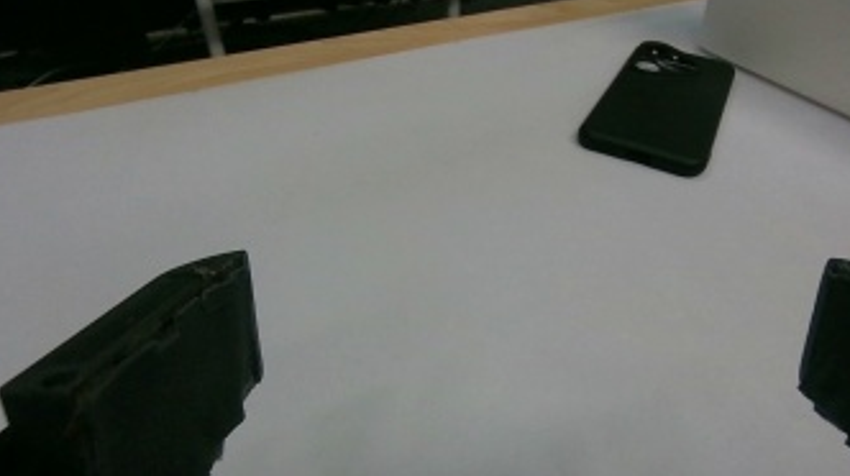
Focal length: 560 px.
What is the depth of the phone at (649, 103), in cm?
35.1
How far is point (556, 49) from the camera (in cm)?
43.9
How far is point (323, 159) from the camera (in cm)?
30.6
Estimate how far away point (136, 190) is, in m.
0.275
